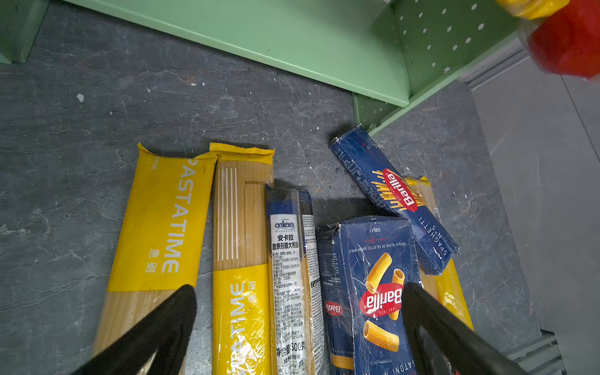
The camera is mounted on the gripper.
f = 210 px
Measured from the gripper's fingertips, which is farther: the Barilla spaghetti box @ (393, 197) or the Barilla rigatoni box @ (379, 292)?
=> the Barilla spaghetti box
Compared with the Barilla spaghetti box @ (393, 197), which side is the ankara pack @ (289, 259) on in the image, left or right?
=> left
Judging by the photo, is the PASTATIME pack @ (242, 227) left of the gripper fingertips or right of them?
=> left
